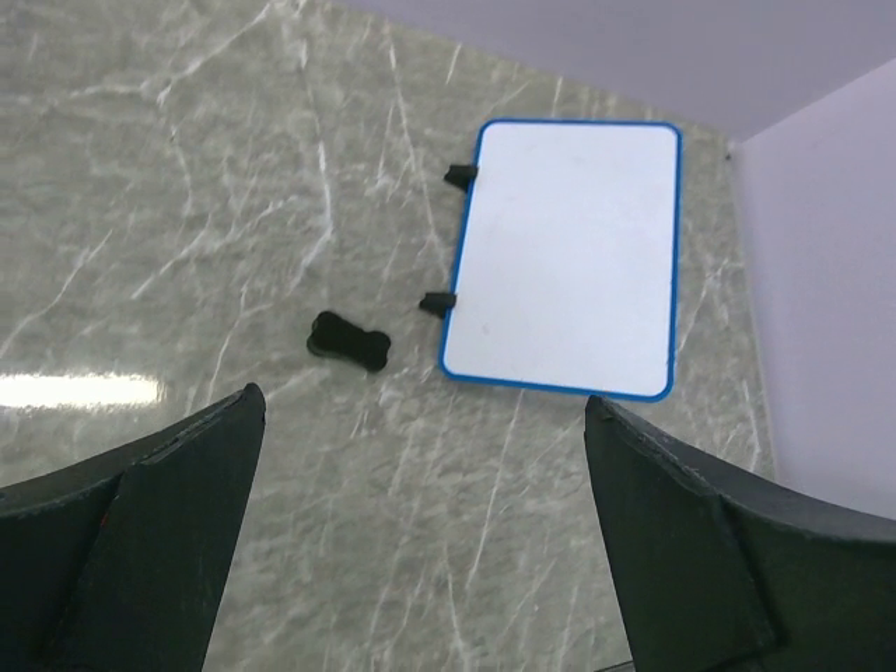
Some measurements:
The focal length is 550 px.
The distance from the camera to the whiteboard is 53.0 centimetres.
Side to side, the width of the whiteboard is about 20.7 centimetres.
